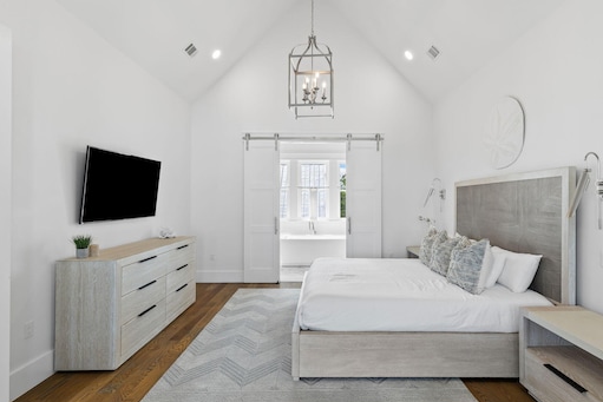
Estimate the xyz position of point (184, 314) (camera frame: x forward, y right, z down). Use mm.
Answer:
(4358, -1313, 1282)

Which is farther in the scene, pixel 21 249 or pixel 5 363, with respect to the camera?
pixel 21 249

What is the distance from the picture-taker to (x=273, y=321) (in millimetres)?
3989

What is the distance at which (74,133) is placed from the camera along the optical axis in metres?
3.16

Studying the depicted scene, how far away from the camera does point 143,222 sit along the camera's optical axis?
14.5ft

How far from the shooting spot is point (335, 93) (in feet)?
19.2

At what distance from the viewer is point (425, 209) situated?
5.80 metres

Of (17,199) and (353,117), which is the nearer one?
(17,199)

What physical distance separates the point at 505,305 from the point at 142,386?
8.63 feet

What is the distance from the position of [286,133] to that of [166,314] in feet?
10.4

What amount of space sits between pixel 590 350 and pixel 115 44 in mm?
4377

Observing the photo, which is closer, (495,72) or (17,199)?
(17,199)

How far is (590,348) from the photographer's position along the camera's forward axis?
1.87 meters

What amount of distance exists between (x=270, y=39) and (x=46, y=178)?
4.06m

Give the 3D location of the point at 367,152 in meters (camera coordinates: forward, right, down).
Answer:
(5.85, 1.05, -0.76)

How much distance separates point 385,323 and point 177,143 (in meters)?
3.99

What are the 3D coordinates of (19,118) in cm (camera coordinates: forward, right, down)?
(262, -189, -56)

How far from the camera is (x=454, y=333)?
2635 mm

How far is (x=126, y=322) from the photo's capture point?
3.12 m

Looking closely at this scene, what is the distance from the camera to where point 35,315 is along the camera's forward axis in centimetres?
277

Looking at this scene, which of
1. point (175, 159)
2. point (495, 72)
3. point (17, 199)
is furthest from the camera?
point (175, 159)

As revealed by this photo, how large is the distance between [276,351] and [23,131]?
2.48m

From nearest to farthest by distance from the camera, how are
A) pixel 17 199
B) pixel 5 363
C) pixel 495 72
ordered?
1. pixel 5 363
2. pixel 17 199
3. pixel 495 72
